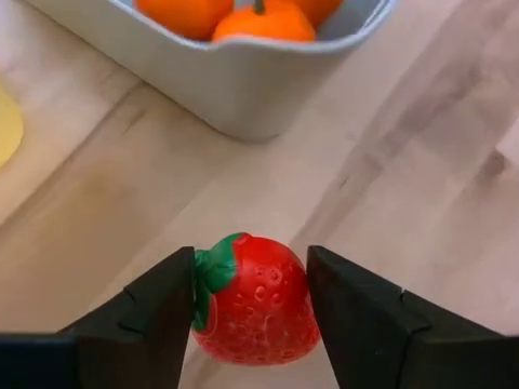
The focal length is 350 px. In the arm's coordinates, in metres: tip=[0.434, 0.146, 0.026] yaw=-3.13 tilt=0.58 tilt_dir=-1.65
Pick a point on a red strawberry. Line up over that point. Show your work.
Red strawberry: pixel (255, 324)
Spot straight below the gripper: (253, 258)
Gap right in the image ≈ -0.001 m
Gap up in the image ≈ -0.019 m
Image right, in the arm's axes = (cos(yaw), sin(yaw)) = (cos(-3.13), sin(-3.13)) = (-1.000, -0.012)
Image up, in the arm's axes = (-sin(yaw), cos(yaw)) = (0.012, -1.000)
Move = gap right * image right + gap up * image up = -0.001 * (-1.000, -0.012) + (-0.019) * (0.012, -1.000) = (0.001, 0.019) m
New position = tip + move = (0.434, 0.146) + (0.001, 0.019) = (0.435, 0.165) m
Length of the move = sqrt(0.001^2 + 0.019^2) = 0.019 m
Lined up before the move (within 0.02 m)? 0.019 < 0.02, so yes
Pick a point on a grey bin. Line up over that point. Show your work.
Grey bin: pixel (243, 80)
Spot straight below the gripper: (253, 258)
Gap right in the image ≈ -0.003 m
Gap up in the image ≈ 0.054 m
Image right, in the arm's axes = (cos(yaw), sin(yaw)) = (cos(-3.13), sin(-3.13)) = (-1.000, -0.012)
Image up, in the arm's axes = (-sin(yaw), cos(yaw)) = (0.012, -1.000)
Move = gap right * image right + gap up * image up = -0.003 * (-1.000, -0.012) + 0.054 * (0.012, -1.000) = (0.004, -0.054) m
New position = tip + move = (0.434, 0.146) + (0.004, -0.054) = (0.438, 0.092) m
Length of the move = sqrt(0.004^2 + (-0.054)^2) = 0.054 m
Lined up before the move (within 0.02 m)? 0.054 >= 0.02, so no
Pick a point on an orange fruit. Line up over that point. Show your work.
Orange fruit: pixel (273, 19)
Spot straight below the gripper: (253, 258)
Gap right in the image ≈ 0.010 m
Gap up in the image ≈ 0.088 m
Image right, in the arm's axes = (cos(yaw), sin(yaw)) = (cos(-3.13), sin(-3.13)) = (-1.000, -0.012)
Image up, in the arm's axes = (-sin(yaw), cos(yaw)) = (0.012, -1.000)
Move = gap right * image right + gap up * image up = 0.010 * (-1.000, -0.012) + 0.088 * (0.012, -1.000) = (-0.009, -0.088) m
New position = tip + move = (0.434, 0.146) + (-0.009, -0.088) = (0.425, 0.058) m
Length of the move = sqrt((-0.009)^2 + (-0.088)^2) = 0.088 m
Lined up before the move (within 0.02 m)? 0.088 >= 0.02, so no
